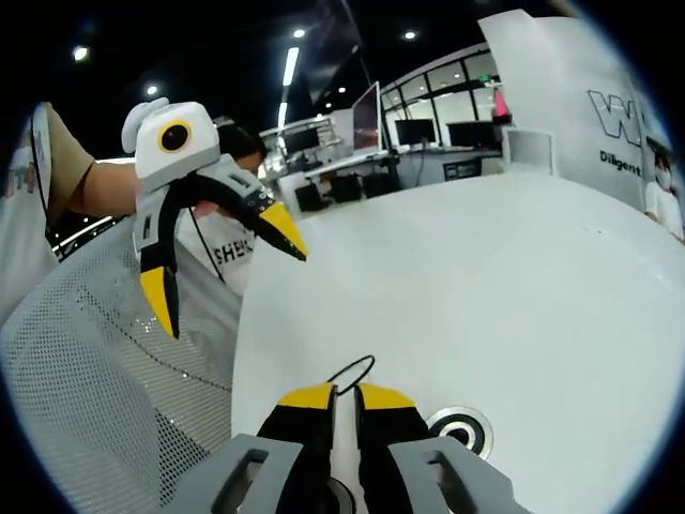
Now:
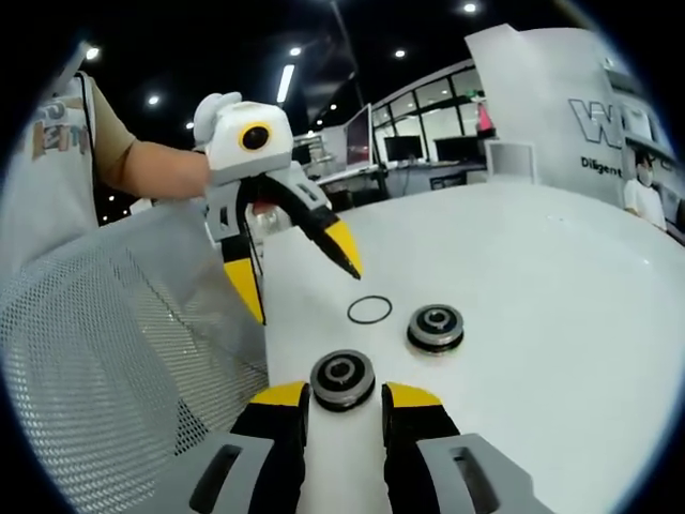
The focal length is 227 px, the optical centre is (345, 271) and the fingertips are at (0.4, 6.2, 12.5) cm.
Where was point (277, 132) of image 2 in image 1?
[197, 128]
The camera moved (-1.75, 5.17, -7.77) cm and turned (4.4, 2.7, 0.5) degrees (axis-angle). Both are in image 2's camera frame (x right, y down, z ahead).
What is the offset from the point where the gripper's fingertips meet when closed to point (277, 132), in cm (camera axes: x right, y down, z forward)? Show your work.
Match in image 1: (197, 128)
Lens distortion: too large to triangulate
Estimated depth ≈ 15.3 cm
Right of the camera ≈ -5.5 cm
Down from the camera ≈ -11.3 cm
Offset = (right, down, depth) − fingertips = (-5.5, -11.3, 15.3) − (0.4, 6.2, 12.5) = (-5.9, -17.5, 2.8) cm
Between the fingers? no
